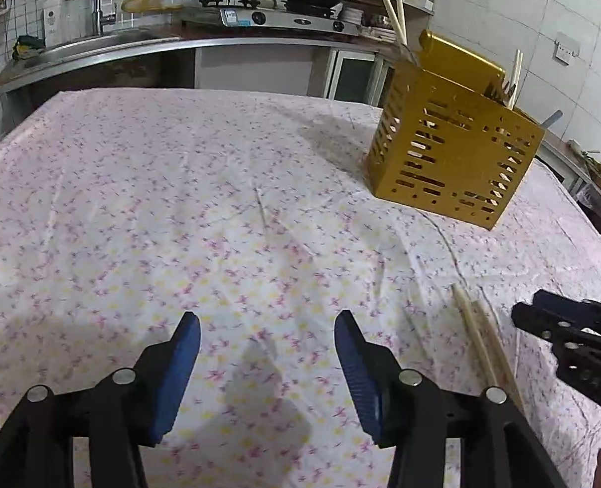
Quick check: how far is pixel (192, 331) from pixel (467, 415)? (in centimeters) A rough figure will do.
10 centimeters

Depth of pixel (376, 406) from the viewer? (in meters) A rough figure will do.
0.07 meters

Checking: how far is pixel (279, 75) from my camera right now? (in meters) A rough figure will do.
1.09 meters

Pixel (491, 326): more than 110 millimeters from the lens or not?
Yep

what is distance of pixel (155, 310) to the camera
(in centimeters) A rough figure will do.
16 centimeters

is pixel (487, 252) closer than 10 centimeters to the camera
Nope

